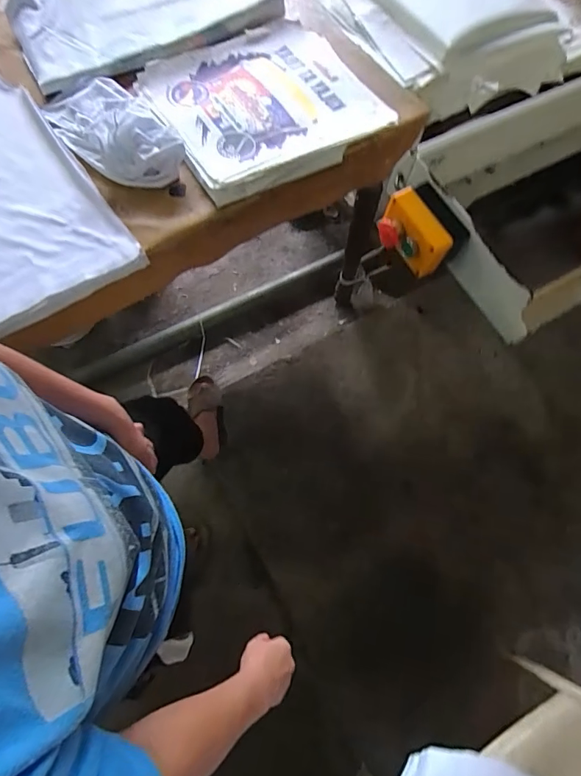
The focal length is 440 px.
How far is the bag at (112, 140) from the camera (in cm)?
82.4
